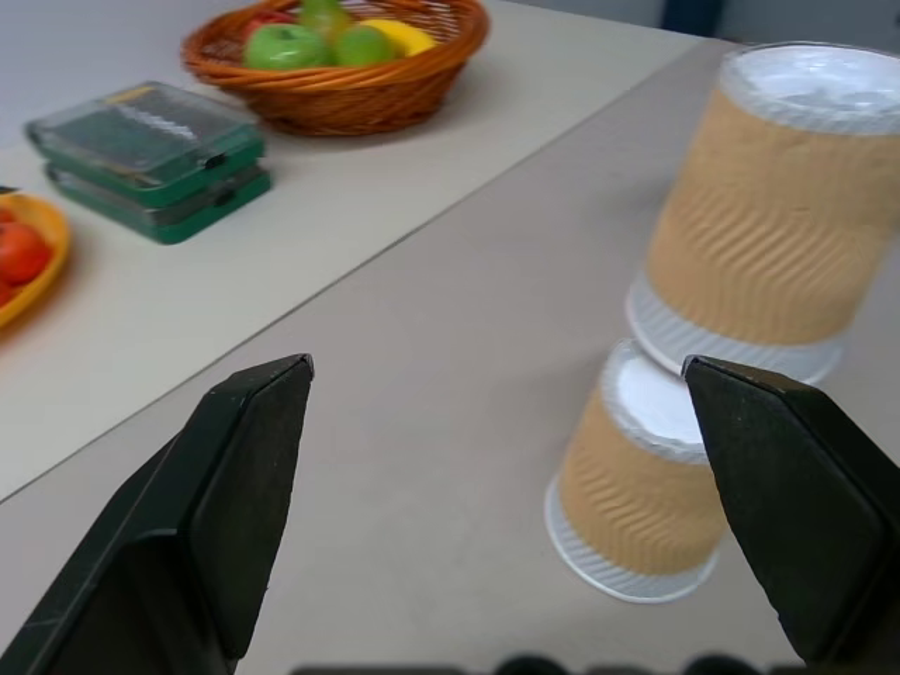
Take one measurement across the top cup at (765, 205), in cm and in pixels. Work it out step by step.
True size: about 5.5 cm
Edge pixels: (681, 171), (884, 255)
Apparent size = sqrt((884 - 681)^2 + (255 - 171)^2) = 220 px
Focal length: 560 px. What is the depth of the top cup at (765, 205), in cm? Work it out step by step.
Depth = focal length * true size / apparent size = 560 * 5.5 / 220 = 14.0 cm
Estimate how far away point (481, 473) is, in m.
0.247
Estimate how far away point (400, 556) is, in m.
0.221
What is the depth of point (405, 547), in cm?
22.3
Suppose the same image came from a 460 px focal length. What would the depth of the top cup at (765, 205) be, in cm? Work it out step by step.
Depth = focal length * true size / apparent size = 460 * 5.5 / 220 = 11.5 cm
